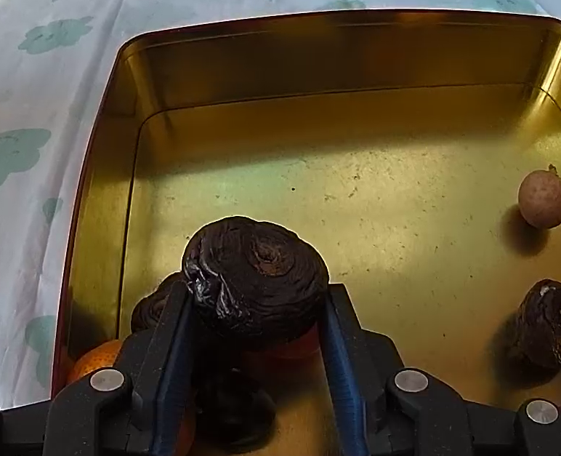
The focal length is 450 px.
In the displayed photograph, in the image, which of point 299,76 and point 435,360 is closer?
point 435,360

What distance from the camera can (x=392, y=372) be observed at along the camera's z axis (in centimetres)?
8.5

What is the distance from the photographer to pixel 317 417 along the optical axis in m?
0.141

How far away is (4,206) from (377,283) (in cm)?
17.7

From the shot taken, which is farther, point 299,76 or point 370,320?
point 299,76

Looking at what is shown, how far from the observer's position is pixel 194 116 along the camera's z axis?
0.720 ft

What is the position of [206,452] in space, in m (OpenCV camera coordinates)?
(-0.023, 0.075, 0.133)

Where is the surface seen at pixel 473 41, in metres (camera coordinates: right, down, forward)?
(0.106, -0.097, 0.210)

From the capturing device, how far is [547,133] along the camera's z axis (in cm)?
20.9

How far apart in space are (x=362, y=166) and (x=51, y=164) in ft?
0.506

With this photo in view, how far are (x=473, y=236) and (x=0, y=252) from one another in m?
0.210

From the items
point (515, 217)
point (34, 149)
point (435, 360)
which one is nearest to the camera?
point (435, 360)

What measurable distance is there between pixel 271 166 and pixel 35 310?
12.1 centimetres

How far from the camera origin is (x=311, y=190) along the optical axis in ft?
0.630

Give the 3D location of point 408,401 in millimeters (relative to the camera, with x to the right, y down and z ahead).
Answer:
(23, 32, 76)

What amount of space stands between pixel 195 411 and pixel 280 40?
0.544 ft

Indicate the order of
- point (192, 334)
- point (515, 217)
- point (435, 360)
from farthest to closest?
1. point (515, 217)
2. point (435, 360)
3. point (192, 334)

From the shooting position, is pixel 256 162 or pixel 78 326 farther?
pixel 256 162

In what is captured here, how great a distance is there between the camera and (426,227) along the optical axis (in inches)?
7.11

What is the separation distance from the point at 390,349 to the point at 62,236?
0.496 ft

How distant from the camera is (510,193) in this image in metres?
0.189

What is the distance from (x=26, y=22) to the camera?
0.297 m

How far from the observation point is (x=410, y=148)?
0.205m
